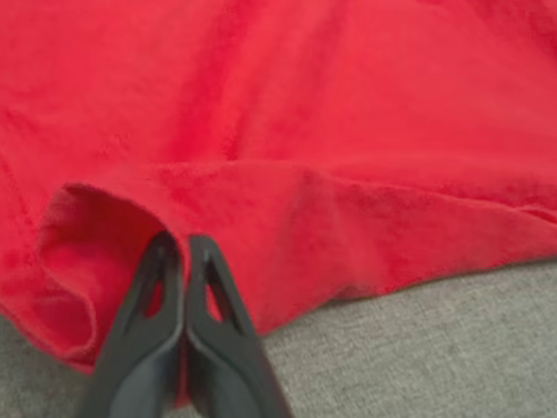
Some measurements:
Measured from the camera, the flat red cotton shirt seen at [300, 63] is 22.4 centimeters away.
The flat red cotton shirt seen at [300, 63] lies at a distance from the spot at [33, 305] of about 14.6 centimeters.
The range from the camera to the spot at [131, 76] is 19.1 centimeters.
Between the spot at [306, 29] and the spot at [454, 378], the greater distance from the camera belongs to the spot at [306, 29].
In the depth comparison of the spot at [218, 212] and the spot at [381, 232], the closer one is the spot at [218, 212].
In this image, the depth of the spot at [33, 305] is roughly 12.2 centimeters.
